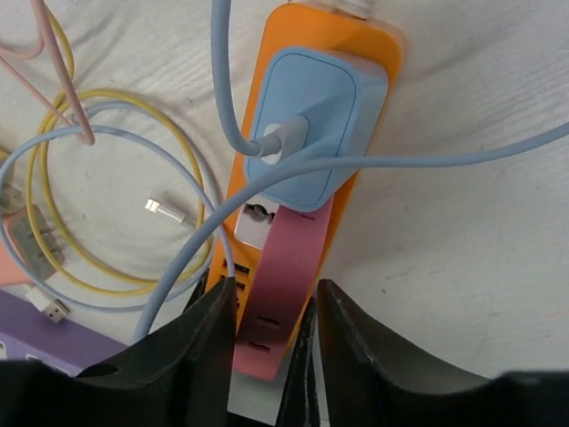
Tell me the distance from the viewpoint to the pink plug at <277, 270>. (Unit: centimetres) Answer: 13.4
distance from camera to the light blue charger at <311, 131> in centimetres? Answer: 12.6
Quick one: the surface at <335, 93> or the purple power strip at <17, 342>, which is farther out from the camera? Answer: purple power strip at <17, 342>
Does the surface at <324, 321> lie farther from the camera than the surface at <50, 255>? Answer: no
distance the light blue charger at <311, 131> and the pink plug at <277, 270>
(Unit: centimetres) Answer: 4.3
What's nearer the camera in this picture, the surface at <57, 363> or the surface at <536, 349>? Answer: surface at <536, 349>
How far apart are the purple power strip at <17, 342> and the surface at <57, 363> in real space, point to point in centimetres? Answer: 3.0
